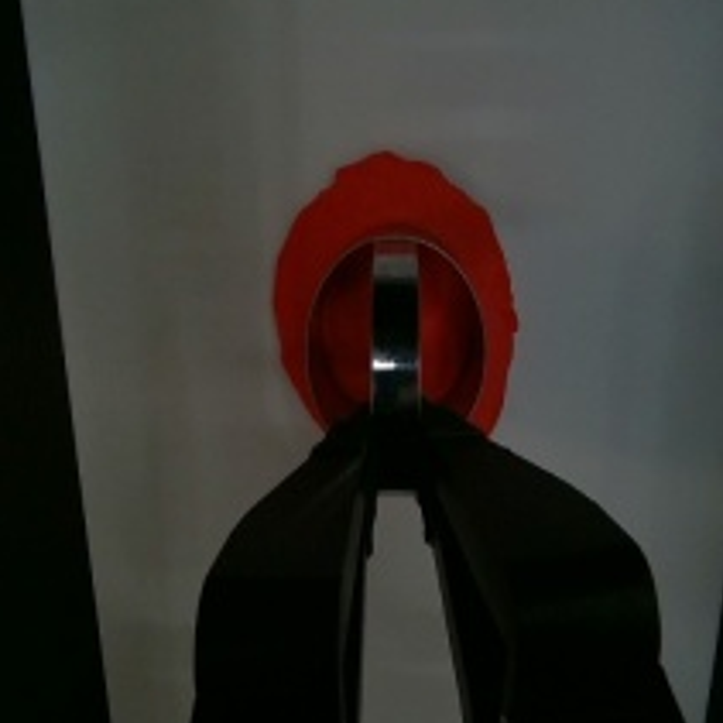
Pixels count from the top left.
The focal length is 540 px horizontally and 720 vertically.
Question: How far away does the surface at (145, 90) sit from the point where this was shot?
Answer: About 18.8 cm.

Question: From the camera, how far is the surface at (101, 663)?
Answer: 23.2 cm, roughly.

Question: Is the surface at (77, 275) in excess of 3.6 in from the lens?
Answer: Yep.

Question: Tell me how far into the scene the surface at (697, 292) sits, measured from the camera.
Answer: About 19.2 cm.

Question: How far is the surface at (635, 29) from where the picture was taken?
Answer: I'd estimate 17.7 cm.

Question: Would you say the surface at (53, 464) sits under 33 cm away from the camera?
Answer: Yep.

